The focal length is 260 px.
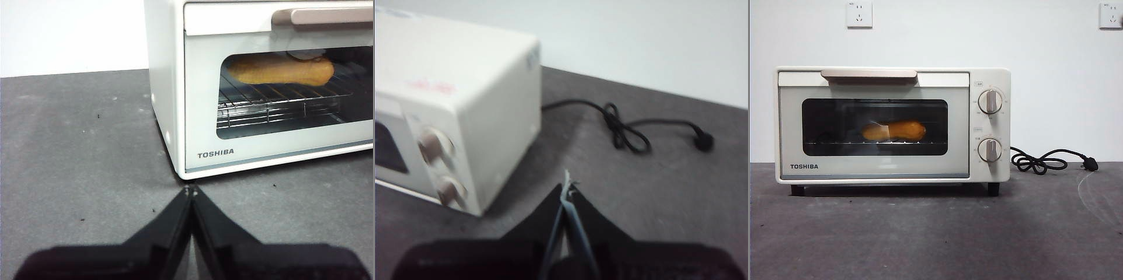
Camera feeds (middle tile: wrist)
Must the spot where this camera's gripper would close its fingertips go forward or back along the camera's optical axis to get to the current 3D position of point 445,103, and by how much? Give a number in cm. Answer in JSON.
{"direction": "forward", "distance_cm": 10.5}

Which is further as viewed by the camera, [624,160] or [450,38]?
[624,160]

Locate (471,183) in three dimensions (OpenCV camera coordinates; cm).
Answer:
(-10.7, 5.0, 30.0)

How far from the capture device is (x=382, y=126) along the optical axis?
27.8cm

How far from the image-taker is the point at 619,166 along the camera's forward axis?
1.552 feet

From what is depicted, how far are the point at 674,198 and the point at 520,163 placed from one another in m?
0.26

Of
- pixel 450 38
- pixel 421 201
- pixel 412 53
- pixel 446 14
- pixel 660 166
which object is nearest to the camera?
pixel 412 53

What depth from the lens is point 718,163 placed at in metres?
0.50

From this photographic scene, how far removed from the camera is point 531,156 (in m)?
0.48

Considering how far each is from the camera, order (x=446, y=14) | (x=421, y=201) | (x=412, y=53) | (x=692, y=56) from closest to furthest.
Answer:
(x=412, y=53) < (x=421, y=201) < (x=692, y=56) < (x=446, y=14)

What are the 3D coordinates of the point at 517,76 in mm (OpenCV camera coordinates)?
(-63, -81, 339)

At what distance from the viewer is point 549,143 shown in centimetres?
50.8

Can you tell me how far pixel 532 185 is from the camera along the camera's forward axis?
1.404ft

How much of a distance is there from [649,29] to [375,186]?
2.014 ft

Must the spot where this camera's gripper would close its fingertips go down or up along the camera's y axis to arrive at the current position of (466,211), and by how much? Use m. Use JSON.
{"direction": "down", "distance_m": 0.068}

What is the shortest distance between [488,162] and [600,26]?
1.531ft

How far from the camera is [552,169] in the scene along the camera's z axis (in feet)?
1.50

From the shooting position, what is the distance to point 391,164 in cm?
32.4

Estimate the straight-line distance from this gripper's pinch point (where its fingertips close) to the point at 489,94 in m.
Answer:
0.19

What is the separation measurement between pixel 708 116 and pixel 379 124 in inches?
24.61

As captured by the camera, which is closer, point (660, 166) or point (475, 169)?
point (475, 169)

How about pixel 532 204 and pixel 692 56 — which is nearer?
pixel 532 204

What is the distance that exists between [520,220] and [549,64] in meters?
0.49

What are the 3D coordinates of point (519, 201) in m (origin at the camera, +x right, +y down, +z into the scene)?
(-0.071, 0.095, 0.402)

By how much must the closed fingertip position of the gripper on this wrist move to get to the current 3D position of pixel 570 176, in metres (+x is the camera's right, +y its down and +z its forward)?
(0.008, 0.038, 0.315)

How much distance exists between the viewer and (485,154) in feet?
1.01

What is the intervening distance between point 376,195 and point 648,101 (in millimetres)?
574
